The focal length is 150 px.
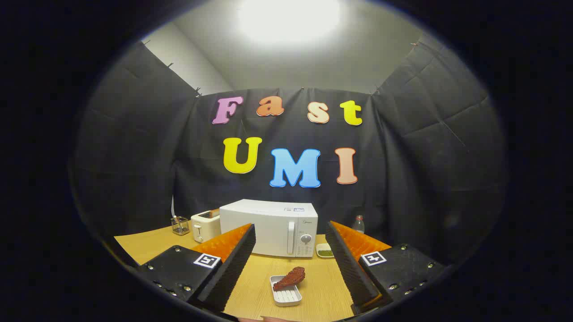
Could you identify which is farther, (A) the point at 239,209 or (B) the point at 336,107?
(B) the point at 336,107

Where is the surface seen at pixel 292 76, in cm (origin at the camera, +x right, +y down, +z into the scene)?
(2.7, -179.6, 208.0)

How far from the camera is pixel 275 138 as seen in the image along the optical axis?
1.050 metres

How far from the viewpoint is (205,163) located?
1008mm

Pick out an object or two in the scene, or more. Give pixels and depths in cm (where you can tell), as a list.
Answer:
- small white ribbed tray [285,291]
- clear bottle [357,224]
- vertical handle [291,238]: 48.6 cm
- white toaster [204,226]: 51.6 cm
- white microwave [268,226]: 50.7 cm
- small wire holder [180,226]

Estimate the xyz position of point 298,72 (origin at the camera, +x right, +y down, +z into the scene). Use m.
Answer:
(0.124, -1.833, 1.986)

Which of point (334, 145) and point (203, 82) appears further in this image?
point (203, 82)

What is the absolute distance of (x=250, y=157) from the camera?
102.2 centimetres

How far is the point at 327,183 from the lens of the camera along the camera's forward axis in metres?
0.977

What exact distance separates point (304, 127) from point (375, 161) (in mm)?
610

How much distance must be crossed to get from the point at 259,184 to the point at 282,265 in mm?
648

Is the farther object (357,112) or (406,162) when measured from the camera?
(357,112)

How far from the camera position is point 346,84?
2.085 metres

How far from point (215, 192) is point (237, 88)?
2500 millimetres

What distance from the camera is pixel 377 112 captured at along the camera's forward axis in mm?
1033

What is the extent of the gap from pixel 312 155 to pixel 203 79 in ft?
7.079

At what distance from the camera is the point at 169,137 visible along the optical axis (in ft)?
2.858

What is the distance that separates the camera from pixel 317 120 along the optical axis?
108.5 cm
